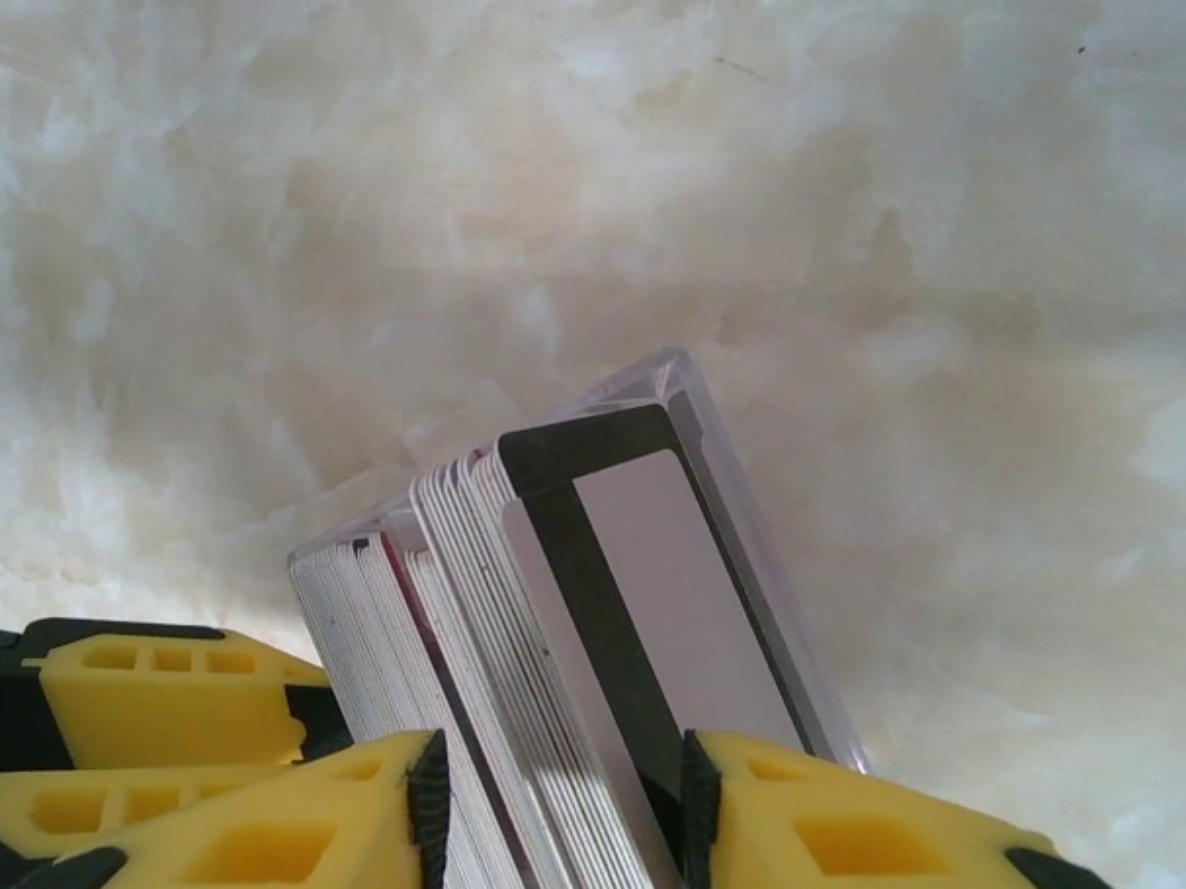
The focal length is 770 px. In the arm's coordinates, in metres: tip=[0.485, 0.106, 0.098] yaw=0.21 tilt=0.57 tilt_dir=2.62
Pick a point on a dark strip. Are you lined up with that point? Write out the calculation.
Dark strip: pixel (649, 731)
Going straight down, the gripper lands at: (608, 725)
Gap right in the picture ≈ 0.003 m
Gap up in the picture ≈ -0.003 m
Picture right, in the arm's axes = (cos(yaw), sin(yaw)) = (cos(0.21), sin(0.21)) = (0.978, 0.208)
Picture up, in the arm's axes = (-sin(yaw), cos(yaw)) = (-0.208, 0.978)
Move = gap right × picture right + gap up × picture up = 0.003 × (0.978, 0.208) + (-0.003) × (-0.208, 0.978) = (0.004, -0.002) m
Goal = tip + move = (0.485, 0.106) + (0.004, -0.002) = (0.489, 0.104) m
Distance to move = √(0.004² + (-0.002)²) = 0.004 m
Lined up (within 0.02 m)? 0.004 < 0.02, so yes
